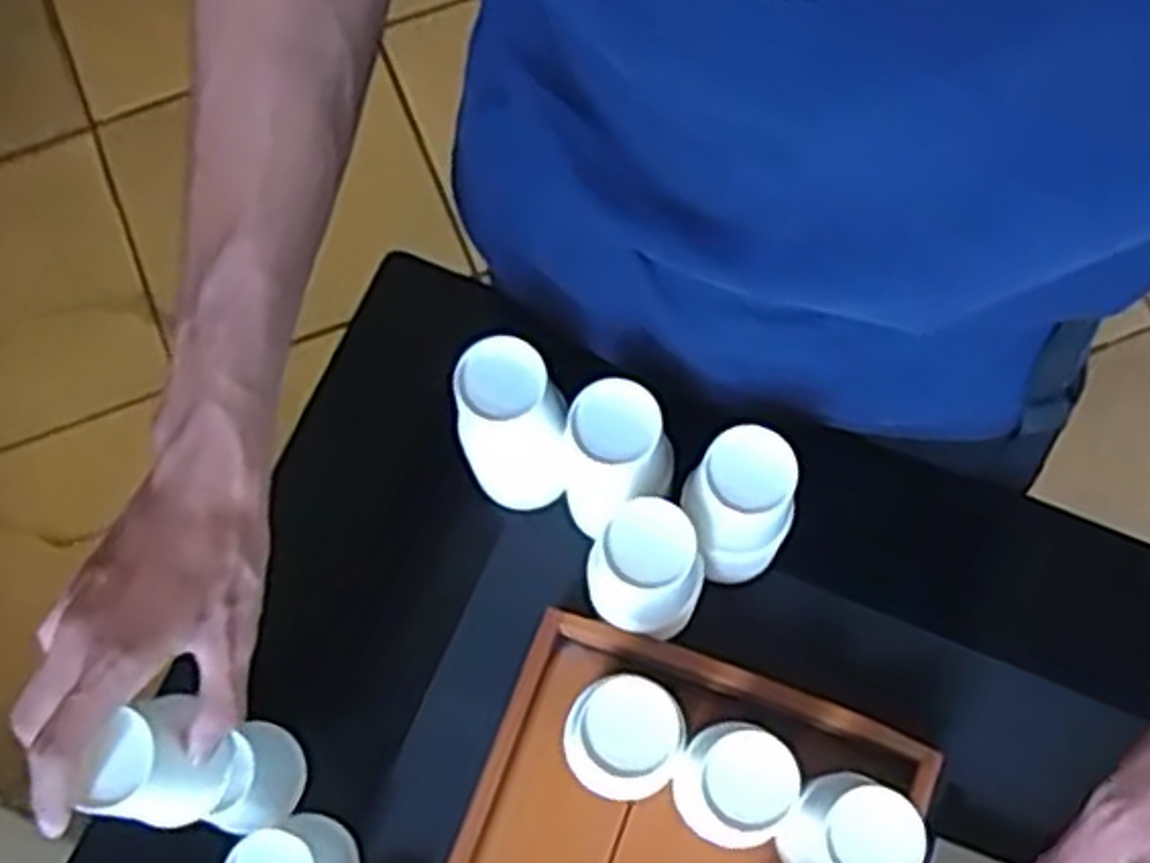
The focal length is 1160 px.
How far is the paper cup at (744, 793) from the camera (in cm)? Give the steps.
Endpoints: (671, 786), (802, 786)
Physical size ~ 6.3 cm
Apparent size = 802 - 671 = 131 px
Depth = focal length * physical size / apparent size = 1160 * 6.3 / 131 = 55.8 cm
